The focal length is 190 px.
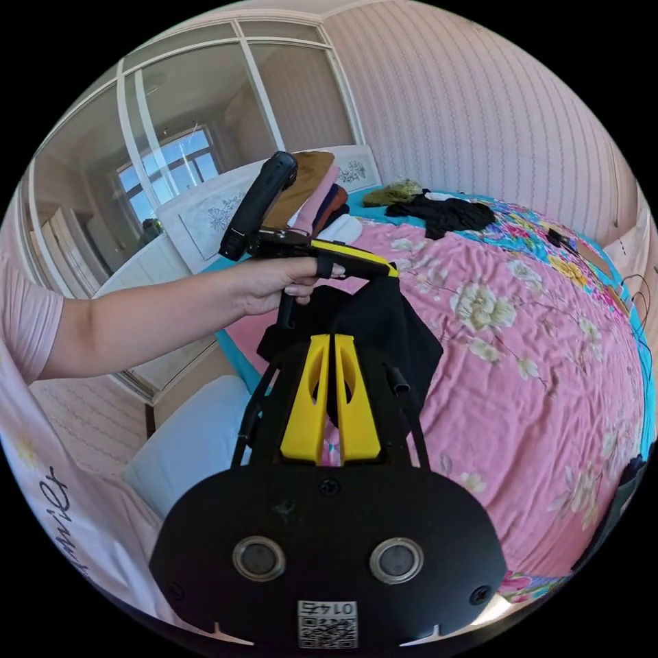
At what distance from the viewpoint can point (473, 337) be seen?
0.36 m

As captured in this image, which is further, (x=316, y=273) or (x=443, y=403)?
(x=443, y=403)

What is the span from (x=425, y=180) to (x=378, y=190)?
78.4cm

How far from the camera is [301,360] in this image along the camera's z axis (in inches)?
3.79

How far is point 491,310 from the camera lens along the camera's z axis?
0.39 meters

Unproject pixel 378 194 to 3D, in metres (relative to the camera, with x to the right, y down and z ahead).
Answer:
(0.354, -1.059, 1.182)

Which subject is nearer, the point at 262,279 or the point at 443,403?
the point at 262,279

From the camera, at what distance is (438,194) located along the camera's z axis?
1.04 metres

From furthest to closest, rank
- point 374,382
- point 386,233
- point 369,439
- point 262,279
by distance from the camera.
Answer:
1. point 386,233
2. point 262,279
3. point 374,382
4. point 369,439

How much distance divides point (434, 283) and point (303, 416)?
58.4cm

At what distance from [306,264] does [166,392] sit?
209.3cm

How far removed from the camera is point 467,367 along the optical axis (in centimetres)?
32.1

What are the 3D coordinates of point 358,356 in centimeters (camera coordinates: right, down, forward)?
(1.5, 1.0, 9.8)

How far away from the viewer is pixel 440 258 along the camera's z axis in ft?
1.89

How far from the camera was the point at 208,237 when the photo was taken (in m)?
1.03

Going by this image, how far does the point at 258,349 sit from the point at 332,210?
57.6 cm

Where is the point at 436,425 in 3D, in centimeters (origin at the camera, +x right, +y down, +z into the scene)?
(17.9, 14.9, 27.4)

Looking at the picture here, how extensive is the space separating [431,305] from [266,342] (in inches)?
17.41

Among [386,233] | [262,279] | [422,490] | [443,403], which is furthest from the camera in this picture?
[386,233]

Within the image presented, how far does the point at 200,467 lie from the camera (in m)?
0.28

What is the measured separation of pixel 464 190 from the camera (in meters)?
1.22

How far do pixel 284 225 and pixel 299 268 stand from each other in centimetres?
43.1
